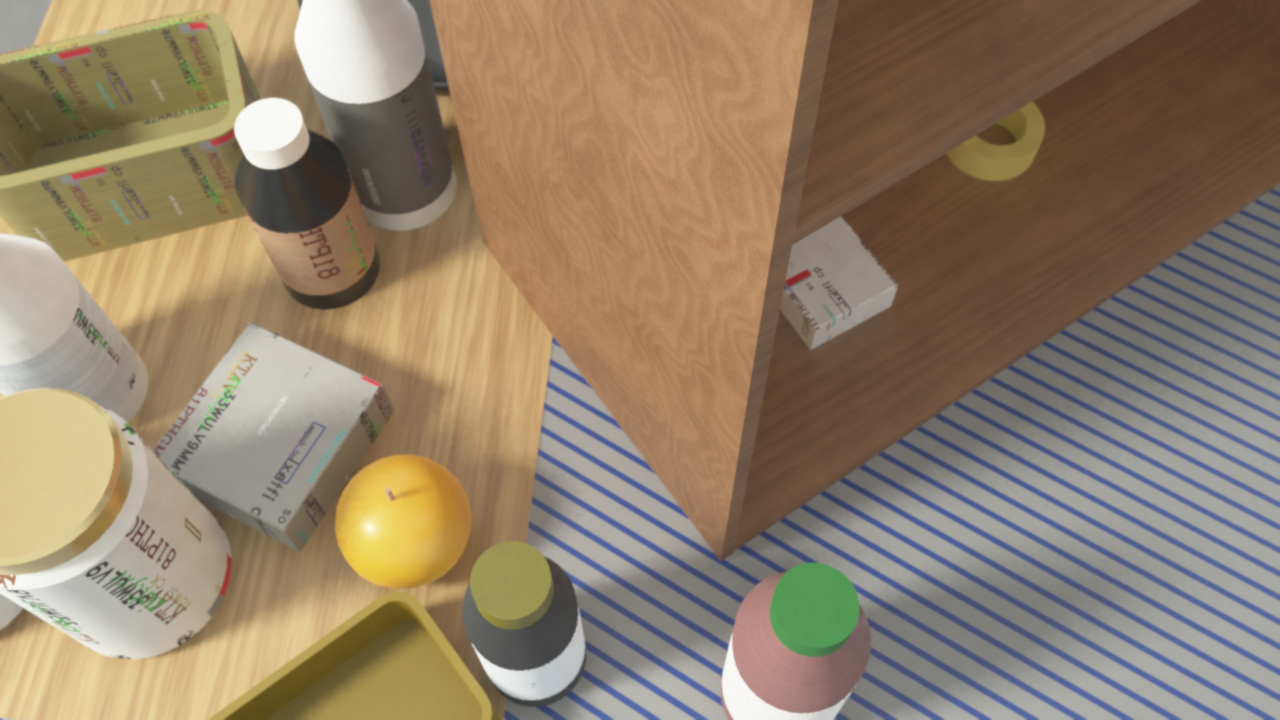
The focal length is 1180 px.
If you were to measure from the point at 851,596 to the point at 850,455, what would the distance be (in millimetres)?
170

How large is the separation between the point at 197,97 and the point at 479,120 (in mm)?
250

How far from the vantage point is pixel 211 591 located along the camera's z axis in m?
0.531

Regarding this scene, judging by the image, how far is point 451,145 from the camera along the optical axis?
2.214 feet

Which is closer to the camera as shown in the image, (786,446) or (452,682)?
(452,682)

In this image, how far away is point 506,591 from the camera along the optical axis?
43.5 centimetres

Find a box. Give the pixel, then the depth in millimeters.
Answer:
(833, 284), 594 millimeters

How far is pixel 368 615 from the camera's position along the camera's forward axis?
1.678 feet

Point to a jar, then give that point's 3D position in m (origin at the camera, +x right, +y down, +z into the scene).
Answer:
(102, 529), at (-0.200, 0.063, 0.440)

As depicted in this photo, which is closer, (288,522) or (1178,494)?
(288,522)

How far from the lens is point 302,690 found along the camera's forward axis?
0.525 m

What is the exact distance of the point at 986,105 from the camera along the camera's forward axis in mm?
344

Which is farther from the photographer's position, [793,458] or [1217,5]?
[1217,5]

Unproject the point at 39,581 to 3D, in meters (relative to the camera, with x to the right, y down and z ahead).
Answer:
(-0.223, 0.082, 0.439)

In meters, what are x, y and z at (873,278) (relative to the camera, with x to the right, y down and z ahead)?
(0.118, -0.041, 0.596)

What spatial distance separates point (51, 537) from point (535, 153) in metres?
0.229

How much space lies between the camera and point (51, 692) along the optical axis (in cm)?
53.0

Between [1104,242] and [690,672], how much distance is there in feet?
1.048

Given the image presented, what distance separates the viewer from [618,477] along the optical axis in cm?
57.8
